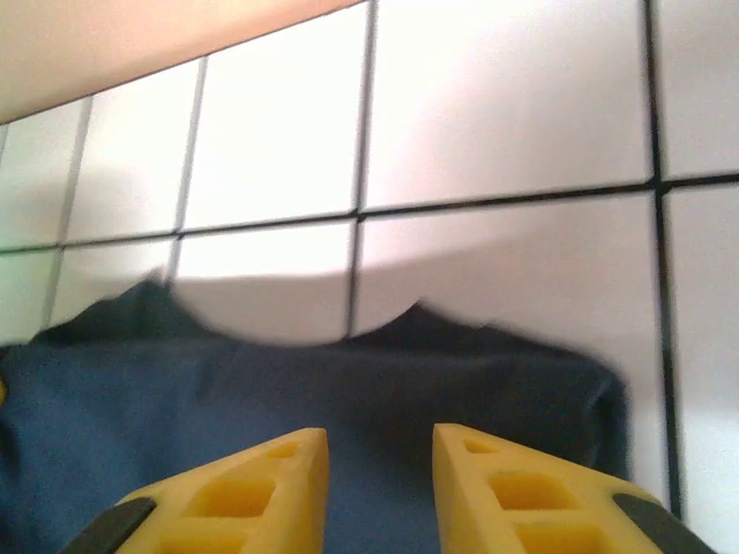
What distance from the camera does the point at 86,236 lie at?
0.256m

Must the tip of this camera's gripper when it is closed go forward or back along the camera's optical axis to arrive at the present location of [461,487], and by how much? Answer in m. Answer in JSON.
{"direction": "back", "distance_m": 0.028}

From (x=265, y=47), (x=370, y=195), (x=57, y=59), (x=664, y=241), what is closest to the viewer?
(x=664, y=241)

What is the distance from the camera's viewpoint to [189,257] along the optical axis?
0.215 meters

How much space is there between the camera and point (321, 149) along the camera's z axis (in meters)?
0.191

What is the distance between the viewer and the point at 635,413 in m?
0.124

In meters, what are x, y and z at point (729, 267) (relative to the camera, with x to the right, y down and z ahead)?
(0.096, -0.004, 0.121)

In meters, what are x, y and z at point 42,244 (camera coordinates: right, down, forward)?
(-0.200, -0.023, 0.276)

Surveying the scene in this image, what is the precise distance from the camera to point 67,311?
0.251m

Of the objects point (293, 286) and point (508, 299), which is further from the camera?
point (293, 286)

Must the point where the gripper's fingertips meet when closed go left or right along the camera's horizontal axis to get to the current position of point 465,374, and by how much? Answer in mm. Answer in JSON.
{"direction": "right", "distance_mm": 27}

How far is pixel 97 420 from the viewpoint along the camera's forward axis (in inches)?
7.29

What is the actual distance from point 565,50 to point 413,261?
0.287ft

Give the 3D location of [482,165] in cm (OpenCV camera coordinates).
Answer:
(3.9, -4.0, 15.8)

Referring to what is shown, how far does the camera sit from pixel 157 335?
0.211 metres

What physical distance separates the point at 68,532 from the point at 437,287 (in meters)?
0.184

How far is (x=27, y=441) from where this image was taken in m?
0.201

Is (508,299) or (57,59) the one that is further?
(57,59)

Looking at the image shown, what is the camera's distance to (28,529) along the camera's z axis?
198 millimetres

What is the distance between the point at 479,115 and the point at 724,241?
8.4cm

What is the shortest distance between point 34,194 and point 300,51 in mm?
209

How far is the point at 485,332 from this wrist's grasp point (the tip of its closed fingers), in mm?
67

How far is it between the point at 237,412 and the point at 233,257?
0.236ft

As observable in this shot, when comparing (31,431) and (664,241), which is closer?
(664,241)

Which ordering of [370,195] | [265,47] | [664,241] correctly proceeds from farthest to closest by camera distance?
[265,47]
[370,195]
[664,241]

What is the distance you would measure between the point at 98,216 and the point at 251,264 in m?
0.120

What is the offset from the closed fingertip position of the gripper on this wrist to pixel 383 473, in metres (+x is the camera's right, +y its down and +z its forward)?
(0.002, 0.025, 0.047)
